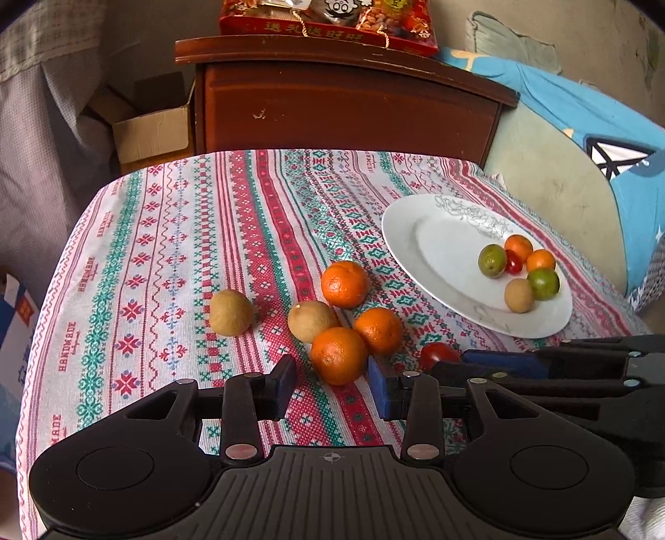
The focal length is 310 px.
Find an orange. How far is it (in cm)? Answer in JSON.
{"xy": [338, 355], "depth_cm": 15.7}
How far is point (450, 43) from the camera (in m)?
0.560
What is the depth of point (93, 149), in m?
0.316
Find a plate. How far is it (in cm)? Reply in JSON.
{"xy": [435, 237], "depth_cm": 28.6}
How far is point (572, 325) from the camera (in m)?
0.230
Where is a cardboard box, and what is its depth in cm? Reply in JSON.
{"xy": [158, 136], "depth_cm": 37.3}
